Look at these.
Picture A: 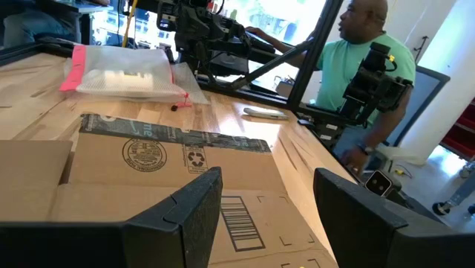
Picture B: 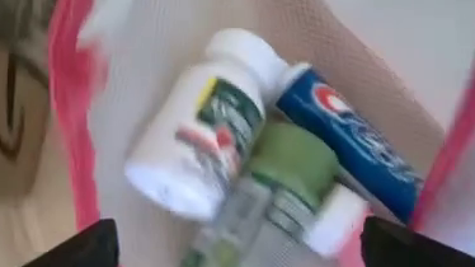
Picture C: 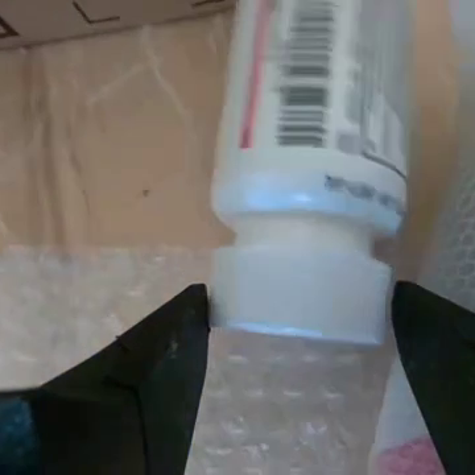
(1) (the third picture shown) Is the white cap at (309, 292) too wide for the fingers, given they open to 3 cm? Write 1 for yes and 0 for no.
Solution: 0
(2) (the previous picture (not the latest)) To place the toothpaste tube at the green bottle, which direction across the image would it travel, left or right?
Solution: left
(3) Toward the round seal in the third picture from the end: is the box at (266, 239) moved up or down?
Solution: up
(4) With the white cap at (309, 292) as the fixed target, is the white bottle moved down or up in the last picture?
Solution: down
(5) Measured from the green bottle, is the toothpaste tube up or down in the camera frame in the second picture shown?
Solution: up
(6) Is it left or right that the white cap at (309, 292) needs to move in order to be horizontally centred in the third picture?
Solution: left
